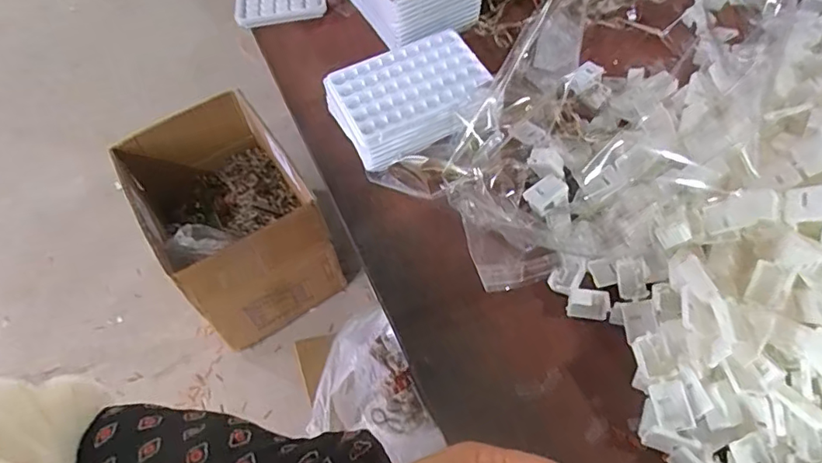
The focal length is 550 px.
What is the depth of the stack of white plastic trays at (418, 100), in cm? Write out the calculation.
Endpoints: (341, 129), (479, 60)
Physical span ≈ 13.3 cm
Span in pixels = √((479 - 341)² + (129 - 60)²) = 154 px
Depth = focal length × physical span / span in pixels = 550 × 13.3 / 154 = 47.5 cm
